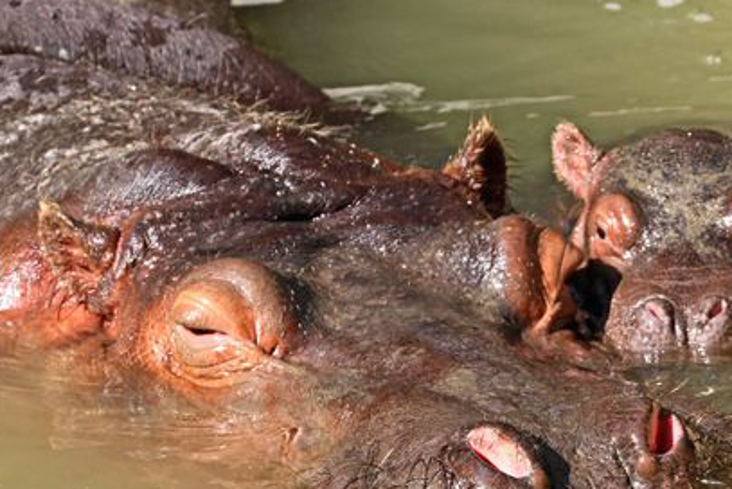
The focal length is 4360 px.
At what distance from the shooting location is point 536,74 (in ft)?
58.5

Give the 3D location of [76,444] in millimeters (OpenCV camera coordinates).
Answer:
(-735, 509, 11088)

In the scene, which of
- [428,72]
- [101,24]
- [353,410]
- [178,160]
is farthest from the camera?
[428,72]

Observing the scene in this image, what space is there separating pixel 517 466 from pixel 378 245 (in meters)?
2.22

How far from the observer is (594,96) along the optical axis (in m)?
17.4

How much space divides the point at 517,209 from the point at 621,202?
1.63 meters

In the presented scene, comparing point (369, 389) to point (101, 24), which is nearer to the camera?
point (369, 389)

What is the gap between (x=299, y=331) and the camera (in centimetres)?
1058

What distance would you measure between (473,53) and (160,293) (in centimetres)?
723

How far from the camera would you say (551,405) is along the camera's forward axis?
983 centimetres

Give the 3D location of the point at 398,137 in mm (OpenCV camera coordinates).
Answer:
(119, -392, 15989)

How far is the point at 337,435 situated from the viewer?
32.8 ft

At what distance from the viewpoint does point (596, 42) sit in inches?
721

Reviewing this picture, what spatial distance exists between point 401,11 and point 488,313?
336 inches

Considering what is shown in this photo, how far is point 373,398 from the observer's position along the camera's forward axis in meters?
10.0

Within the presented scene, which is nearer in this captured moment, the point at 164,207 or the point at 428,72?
the point at 164,207

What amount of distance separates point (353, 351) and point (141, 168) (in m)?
1.62

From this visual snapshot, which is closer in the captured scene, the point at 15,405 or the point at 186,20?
the point at 15,405

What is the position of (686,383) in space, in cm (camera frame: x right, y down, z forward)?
(89, 39, 1209)

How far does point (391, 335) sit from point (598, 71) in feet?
24.6

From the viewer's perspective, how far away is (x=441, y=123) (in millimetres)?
16612

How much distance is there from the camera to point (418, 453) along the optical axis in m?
9.44

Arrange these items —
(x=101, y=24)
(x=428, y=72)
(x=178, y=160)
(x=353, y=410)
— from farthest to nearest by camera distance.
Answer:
(x=428, y=72) → (x=101, y=24) → (x=178, y=160) → (x=353, y=410)
